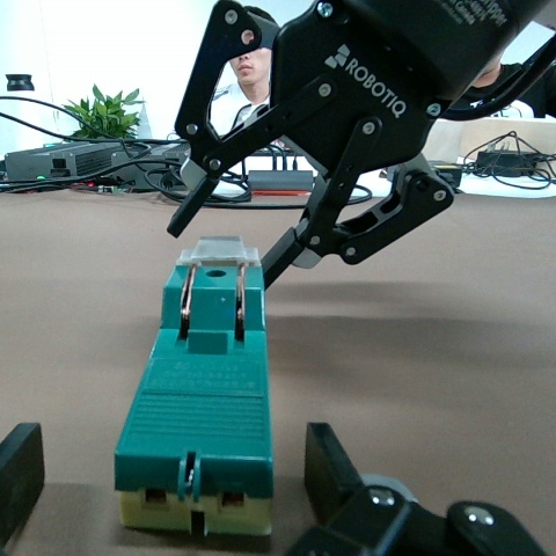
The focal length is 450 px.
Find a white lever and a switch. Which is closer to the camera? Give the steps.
White lever: at (218, 250), depth ~ 21.8 cm
Switch: at (198, 404), depth ~ 14.0 cm
Depths: 14.0 < 21.8
Closer to the camera: switch
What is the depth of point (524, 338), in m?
0.23
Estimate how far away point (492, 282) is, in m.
0.31
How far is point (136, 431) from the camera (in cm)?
13.0
